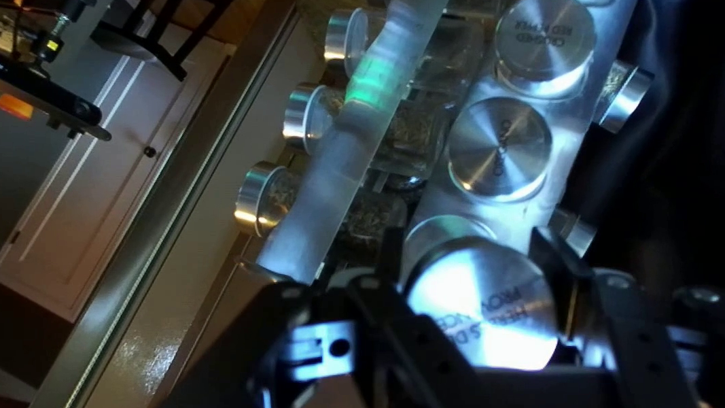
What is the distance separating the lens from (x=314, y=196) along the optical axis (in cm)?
24.4

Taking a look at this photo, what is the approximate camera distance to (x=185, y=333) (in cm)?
75.4

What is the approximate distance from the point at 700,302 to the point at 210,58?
3912 mm

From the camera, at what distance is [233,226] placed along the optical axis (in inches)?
31.45

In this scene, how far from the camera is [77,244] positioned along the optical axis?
136.32 inches

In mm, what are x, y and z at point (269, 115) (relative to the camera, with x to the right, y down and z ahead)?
(-160, -153, 865)

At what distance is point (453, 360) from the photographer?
8.9 centimetres

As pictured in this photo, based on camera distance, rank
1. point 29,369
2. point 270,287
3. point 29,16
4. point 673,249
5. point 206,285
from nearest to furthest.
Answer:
point 270,287 → point 673,249 → point 29,16 → point 206,285 → point 29,369

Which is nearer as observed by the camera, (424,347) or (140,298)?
(424,347)

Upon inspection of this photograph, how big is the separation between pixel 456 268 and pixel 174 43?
10.532 feet

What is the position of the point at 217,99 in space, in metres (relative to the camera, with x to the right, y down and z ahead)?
(-0.265, -0.192, 0.923)

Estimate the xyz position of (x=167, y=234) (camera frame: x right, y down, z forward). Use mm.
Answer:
(-326, 52, 843)

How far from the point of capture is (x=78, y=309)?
128.93 inches

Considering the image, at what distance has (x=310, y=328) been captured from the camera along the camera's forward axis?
0.372ft

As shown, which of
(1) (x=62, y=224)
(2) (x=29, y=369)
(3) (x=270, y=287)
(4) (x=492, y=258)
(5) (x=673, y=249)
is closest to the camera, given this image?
(3) (x=270, y=287)

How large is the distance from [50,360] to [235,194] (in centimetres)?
302.8

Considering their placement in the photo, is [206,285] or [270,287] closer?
[270,287]

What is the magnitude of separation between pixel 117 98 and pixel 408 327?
4221 mm

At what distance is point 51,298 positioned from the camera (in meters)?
3.31

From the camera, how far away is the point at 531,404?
8.6 cm

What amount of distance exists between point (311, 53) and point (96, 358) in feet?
2.01

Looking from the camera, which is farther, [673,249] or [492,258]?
[673,249]

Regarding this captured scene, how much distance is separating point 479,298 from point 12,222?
408.4 cm
